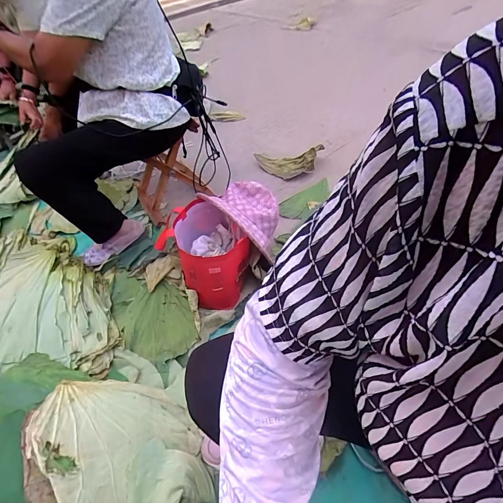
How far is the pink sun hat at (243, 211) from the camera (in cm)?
90.6
